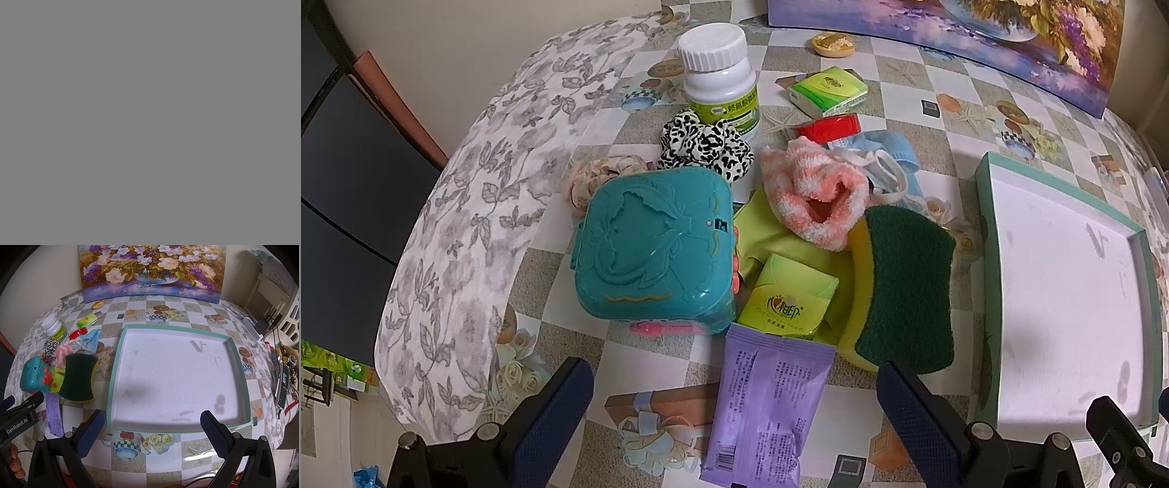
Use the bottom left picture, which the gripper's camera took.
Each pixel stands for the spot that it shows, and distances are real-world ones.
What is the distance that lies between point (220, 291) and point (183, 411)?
50.7 cm

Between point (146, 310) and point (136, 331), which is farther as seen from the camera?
point (146, 310)

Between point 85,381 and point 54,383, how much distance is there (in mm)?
101

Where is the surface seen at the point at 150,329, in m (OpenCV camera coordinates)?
(-0.003, -0.116, 0.265)

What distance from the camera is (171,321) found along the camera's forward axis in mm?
303

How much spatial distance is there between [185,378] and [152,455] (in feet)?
0.546

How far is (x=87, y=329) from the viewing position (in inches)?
11.59

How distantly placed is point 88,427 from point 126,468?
0.519 feet

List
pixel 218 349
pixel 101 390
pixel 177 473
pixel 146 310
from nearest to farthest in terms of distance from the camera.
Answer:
1. pixel 177 473
2. pixel 101 390
3. pixel 218 349
4. pixel 146 310

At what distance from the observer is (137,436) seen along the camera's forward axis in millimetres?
188

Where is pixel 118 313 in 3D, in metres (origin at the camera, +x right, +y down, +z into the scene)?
(-0.104, -0.201, 0.318)

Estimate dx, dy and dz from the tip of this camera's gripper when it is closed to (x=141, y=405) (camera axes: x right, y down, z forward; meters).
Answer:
(-0.021, 0.018, 0.080)

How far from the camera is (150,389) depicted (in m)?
0.222

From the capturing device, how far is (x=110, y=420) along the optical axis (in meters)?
0.183

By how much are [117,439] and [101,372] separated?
0.480 feet

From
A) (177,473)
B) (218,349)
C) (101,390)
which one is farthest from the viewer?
(218,349)

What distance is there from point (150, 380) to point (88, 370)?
0.415 feet

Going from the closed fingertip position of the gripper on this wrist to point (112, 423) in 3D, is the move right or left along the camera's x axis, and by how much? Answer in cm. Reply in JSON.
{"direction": "left", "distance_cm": 7.3}

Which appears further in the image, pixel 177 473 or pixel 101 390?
pixel 101 390

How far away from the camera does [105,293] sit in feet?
1.140

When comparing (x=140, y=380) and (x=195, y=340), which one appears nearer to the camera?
(x=140, y=380)

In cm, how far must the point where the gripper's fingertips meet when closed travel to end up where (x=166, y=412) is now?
8.5

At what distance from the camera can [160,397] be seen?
0.216 metres

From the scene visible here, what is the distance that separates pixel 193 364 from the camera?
24.5 cm

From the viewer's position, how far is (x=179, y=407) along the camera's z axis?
0.684 ft

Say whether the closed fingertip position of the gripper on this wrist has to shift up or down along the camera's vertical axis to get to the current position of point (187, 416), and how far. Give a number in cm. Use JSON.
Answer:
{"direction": "down", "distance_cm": 4.0}

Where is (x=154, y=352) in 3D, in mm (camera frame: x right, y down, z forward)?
(7, -55, 255)
